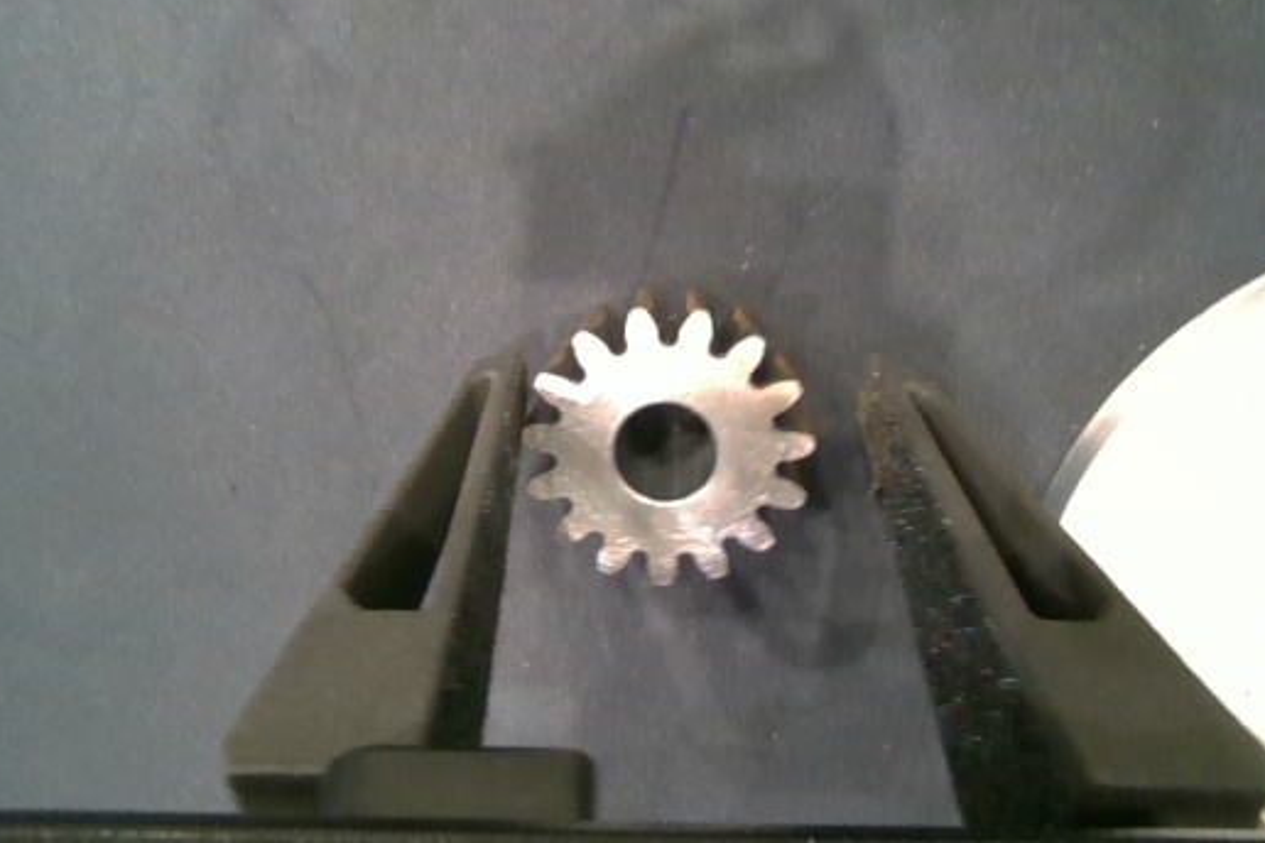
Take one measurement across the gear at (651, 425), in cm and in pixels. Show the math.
Physical size ≈ 4.6 cm
Endpoints: (572, 346), (771, 545)
Size in pixels = √((771 − 572)² + (545 − 346)²) = 281 px
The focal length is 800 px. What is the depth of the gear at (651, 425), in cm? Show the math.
Depth = focal length × physical size / size in pixels = 800 × 4.6 / 281 = 13.1 cm
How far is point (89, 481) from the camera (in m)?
0.148
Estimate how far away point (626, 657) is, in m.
0.152
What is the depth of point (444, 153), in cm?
12.8
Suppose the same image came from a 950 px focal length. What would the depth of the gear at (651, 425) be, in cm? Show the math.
Depth = focal length × physical size / size in pixels = 950 × 4.6 / 281 = 15.6 cm
